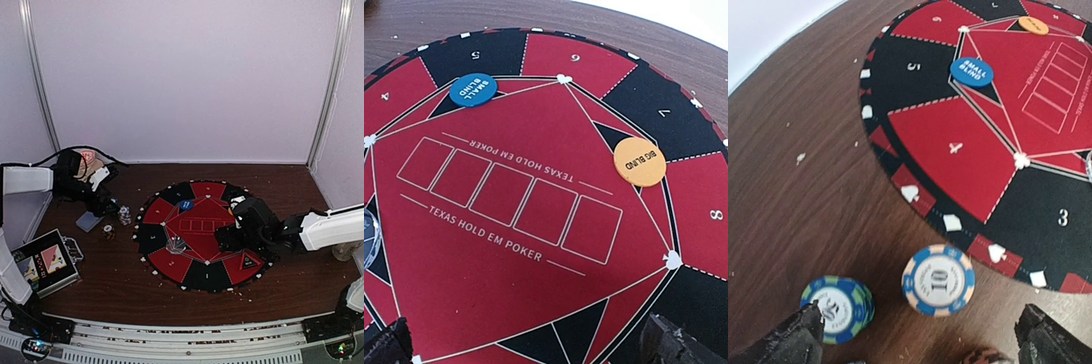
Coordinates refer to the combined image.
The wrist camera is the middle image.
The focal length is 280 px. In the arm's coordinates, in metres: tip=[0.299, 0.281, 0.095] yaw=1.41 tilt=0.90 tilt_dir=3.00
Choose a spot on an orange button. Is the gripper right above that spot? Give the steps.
Orange button: pixel (640, 162)
Spot straight below the gripper: (532, 333)
Offset right in the image: about 0.094 m
Offset up in the image: about 0.128 m
Image right, in the arm's axes = (cos(yaw), sin(yaw)) = (cos(1.41), sin(1.41)) = (0.160, 0.987)
Image up, in the arm's axes = (-sin(yaw), cos(yaw)) = (-0.987, 0.160)
Move = offset right * image right + offset up * image up = 0.094 * (0.160, 0.987) + 0.128 * (-0.987, 0.160) = (-0.111, 0.113) m
Goal = tip + move = (0.299, 0.281) + (-0.111, 0.113) = (0.188, 0.394) m
Length of the move = sqrt((-0.111)^2 + 0.113^2) = 0.158 m
Lined up (within 0.02 m)? 0.158 >= 0.02, so no
